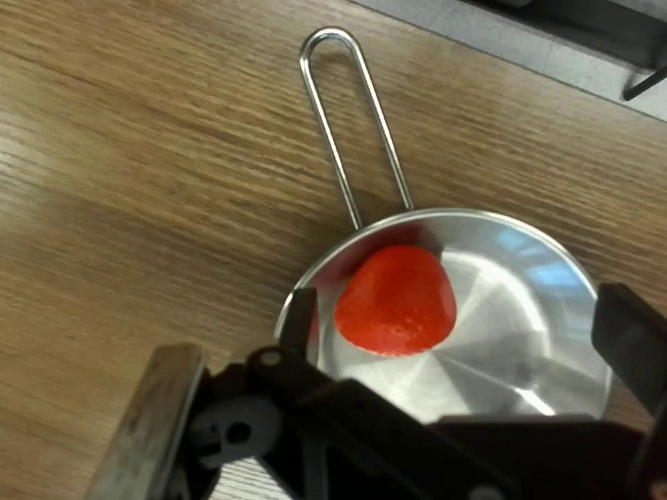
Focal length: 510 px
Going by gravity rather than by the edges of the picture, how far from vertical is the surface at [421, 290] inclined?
Around 47 degrees.
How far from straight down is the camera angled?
Around 15 degrees.
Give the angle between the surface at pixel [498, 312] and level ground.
Around 4 degrees.
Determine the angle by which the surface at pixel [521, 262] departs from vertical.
Around 49 degrees.
